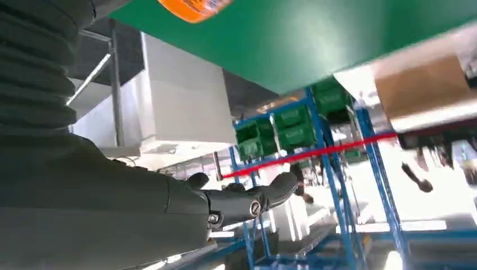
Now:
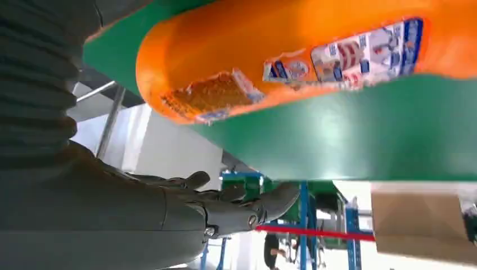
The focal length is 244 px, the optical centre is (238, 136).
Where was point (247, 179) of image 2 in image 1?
[258, 121]
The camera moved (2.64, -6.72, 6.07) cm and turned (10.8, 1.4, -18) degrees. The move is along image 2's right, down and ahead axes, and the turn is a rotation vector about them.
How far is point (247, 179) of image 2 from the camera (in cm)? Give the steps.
Match in image 1: (258, 121)
Lens distortion: small
Without the rotation = (258, 121) rotated by (-10.8, -1.4, 18) degrees = (249, 172)
Parallax in y = 172 - 179 = -7 px, too small to triangulate
Estimated depth ≈ 277.8 cm
